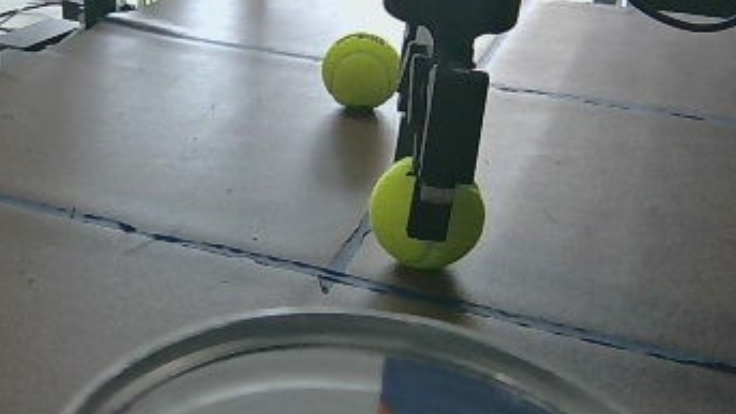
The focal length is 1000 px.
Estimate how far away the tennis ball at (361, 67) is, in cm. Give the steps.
Actual size ≈ 6.3 cm
Edge pixels: (361, 33), (361, 108)
Size in pixels = 108 - 33 = 75 px
Depth = focal length * actual size / size in pixels = 1000 * 6.3 / 75 = 84.0 cm
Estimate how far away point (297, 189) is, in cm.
69.6
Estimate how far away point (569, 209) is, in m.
0.68
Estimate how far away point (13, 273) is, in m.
0.57
